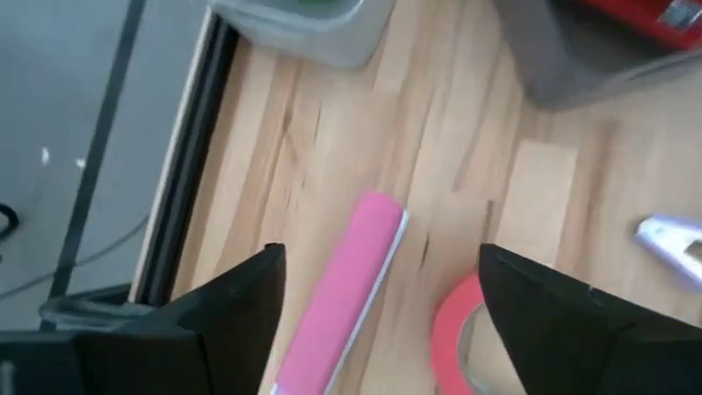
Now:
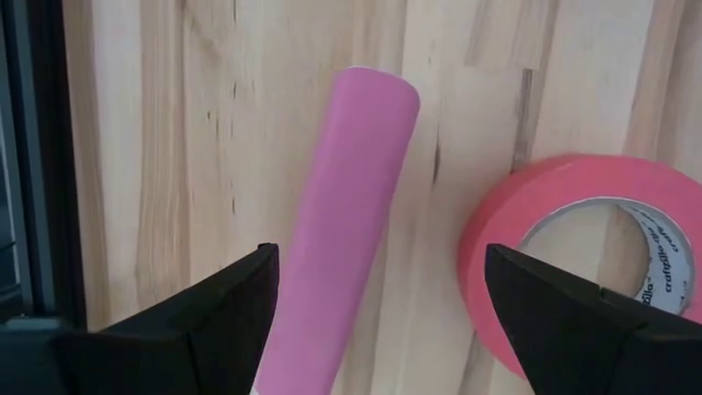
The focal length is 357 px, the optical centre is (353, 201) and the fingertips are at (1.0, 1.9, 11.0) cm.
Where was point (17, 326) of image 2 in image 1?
[128, 308]
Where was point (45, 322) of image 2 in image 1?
[144, 308]
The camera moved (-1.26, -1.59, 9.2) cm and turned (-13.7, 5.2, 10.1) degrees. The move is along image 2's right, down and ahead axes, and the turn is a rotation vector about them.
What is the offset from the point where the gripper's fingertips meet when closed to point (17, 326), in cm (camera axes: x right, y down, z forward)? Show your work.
Same point in image 1: (128, 308)
Lens distortion: small
With the camera's turn undone = (128, 308) rotated by (13.7, -5.2, -10.1) degrees = (110, 264)
Shift in x = 110 − 17 = 93 px
Pixels from centre = 110 − 353 = -243 px
Depth = (focal length × move right − pixels from centre × move ahead) / shift = (357 × (-1.26) − (-243) × 9.2) / 93 = (-449.82 − (-2235.6)) / 93 = 1785.78 / 93 = 19.2 cm
Right of the camera ≈ -18.4 cm
Down from the camera ≈ 6.8 cm
From the fingertips = (right, down, depth) − fingertips = (-18.4, 6.8, 19.2) − (1.0, 1.9, 11.0) = (-19.4, 4.9, 8.2) cm
Between the fingers? no
